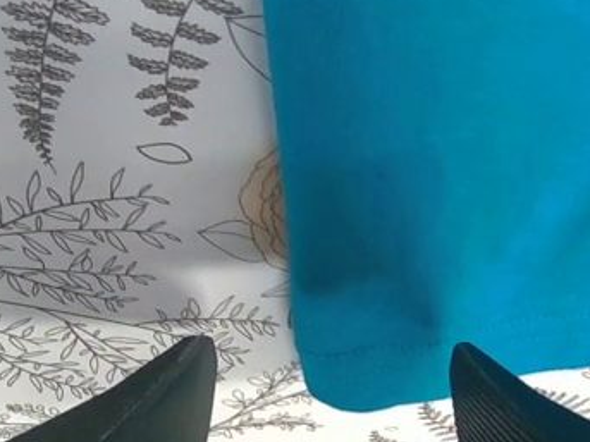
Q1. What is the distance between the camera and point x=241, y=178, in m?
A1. Approx. 0.129 metres

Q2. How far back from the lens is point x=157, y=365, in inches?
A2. Approx. 4.7 inches

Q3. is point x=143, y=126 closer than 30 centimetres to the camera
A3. Yes

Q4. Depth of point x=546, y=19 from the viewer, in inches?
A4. Approx. 4.4 inches

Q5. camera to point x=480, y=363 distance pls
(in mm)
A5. Approx. 119 millimetres

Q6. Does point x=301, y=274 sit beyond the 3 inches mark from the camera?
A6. Yes

